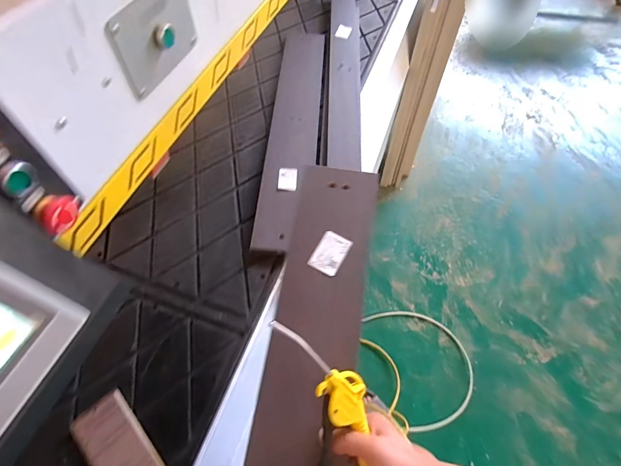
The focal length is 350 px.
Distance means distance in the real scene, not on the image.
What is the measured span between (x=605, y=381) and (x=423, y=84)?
136.6cm

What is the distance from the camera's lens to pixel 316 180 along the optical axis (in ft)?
1.832

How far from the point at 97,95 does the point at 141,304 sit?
0.383 m

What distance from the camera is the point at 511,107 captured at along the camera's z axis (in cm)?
216.5

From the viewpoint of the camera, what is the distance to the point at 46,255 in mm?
281

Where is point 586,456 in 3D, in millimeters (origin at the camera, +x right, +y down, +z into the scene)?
(975, 791, 1226)

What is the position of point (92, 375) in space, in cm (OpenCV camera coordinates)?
(-36.2, 23.7, 57.7)

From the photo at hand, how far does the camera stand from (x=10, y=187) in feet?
1.043

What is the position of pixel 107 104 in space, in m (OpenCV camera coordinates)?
(-0.240, -0.152, 0.411)

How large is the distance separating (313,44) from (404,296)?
1.052 meters

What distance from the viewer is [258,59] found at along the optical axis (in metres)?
1.038

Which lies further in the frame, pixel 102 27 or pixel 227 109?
pixel 227 109

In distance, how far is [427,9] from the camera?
1.142m

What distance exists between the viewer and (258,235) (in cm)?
70.1

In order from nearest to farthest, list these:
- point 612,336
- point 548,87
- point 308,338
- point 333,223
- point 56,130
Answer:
1. point 56,130
2. point 308,338
3. point 333,223
4. point 612,336
5. point 548,87

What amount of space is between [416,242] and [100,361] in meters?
1.372

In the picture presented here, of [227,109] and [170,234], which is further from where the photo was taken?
[227,109]

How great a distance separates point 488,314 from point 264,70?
4.288 ft

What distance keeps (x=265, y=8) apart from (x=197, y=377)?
0.714 m

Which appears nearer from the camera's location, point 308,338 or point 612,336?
point 308,338

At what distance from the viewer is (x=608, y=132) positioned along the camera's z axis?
2.030m

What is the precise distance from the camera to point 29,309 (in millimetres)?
274

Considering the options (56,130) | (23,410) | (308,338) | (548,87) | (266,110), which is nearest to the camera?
(23,410)
